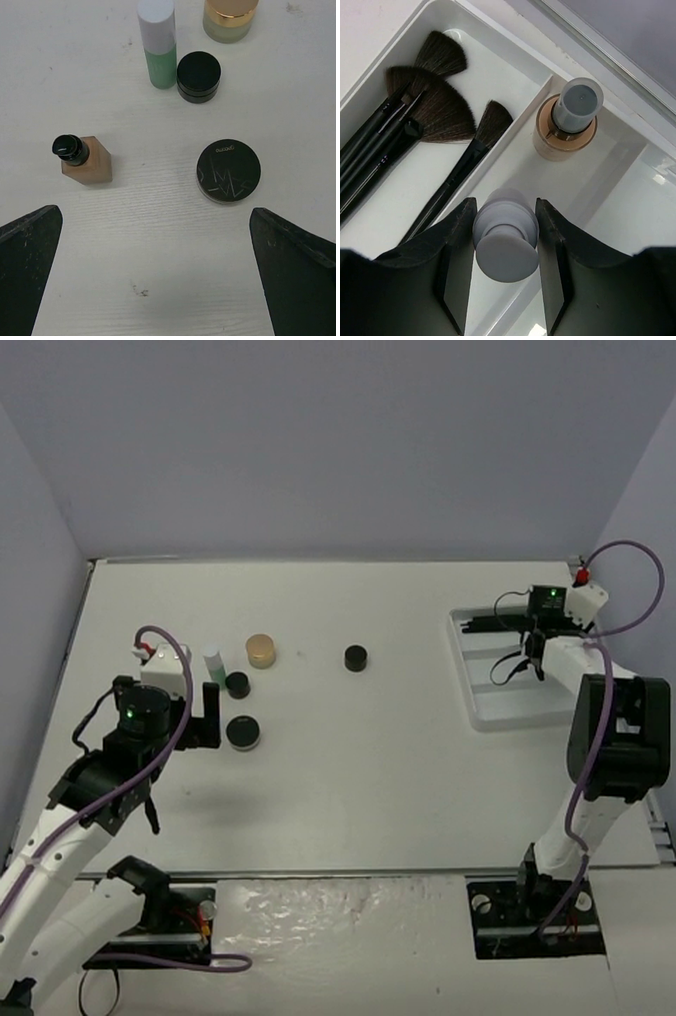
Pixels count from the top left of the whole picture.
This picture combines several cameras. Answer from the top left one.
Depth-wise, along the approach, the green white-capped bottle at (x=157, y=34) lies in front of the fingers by 7 inches.
